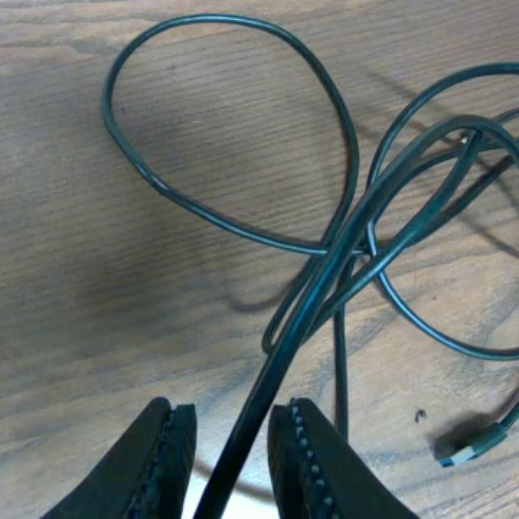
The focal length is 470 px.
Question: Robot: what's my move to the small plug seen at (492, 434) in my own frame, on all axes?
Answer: right 126 mm, then down 103 mm, then forward 95 mm

